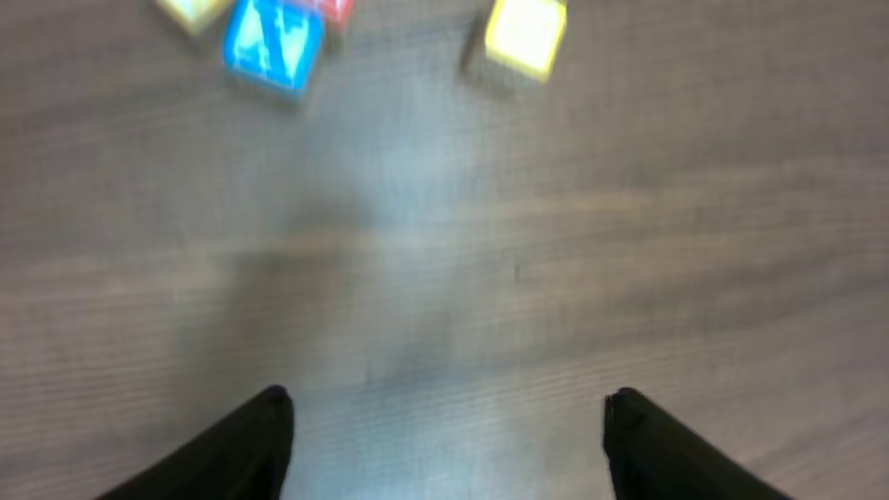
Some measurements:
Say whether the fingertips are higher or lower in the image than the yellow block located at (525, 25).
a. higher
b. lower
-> b
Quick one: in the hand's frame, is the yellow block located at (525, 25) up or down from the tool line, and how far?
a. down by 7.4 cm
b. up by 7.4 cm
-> b
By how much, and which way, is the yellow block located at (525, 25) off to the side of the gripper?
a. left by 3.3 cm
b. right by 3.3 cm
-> b
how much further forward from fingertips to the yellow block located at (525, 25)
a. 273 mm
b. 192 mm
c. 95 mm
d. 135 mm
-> d
